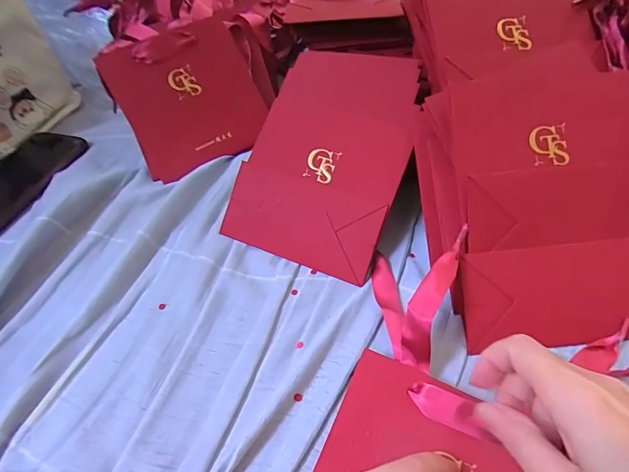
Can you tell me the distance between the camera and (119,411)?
24.7 cm

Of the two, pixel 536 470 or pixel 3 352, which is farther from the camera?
pixel 3 352

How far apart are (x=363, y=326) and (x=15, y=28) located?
1.712 ft

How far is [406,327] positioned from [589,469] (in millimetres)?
111

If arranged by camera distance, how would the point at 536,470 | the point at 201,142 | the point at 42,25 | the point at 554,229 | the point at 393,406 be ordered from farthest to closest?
the point at 42,25
the point at 201,142
the point at 554,229
the point at 393,406
the point at 536,470

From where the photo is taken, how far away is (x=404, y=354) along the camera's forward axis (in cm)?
24.3

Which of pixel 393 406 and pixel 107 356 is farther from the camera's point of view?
pixel 107 356

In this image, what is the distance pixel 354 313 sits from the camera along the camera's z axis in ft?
0.917

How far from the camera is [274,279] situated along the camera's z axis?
30.7 centimetres

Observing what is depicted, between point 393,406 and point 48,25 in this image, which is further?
point 48,25

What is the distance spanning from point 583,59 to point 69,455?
0.470m

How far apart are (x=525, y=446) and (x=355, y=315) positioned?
132 mm

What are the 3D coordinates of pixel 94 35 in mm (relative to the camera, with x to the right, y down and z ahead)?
(-310, -282, 535)

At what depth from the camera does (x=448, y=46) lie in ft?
0.991

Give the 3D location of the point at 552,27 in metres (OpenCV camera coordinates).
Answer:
(0.201, -0.176, 0.318)

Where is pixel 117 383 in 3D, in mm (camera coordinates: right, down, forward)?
(-139, 104, 260)

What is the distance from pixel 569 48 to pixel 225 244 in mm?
334

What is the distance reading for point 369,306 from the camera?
28.2 cm

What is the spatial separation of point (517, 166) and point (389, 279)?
0.406ft

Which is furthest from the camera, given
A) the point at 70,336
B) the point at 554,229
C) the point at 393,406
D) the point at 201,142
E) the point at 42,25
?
the point at 42,25

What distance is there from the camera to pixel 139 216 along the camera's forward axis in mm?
372

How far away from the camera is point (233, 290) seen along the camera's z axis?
11.77 inches

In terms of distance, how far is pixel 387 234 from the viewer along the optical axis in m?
0.322
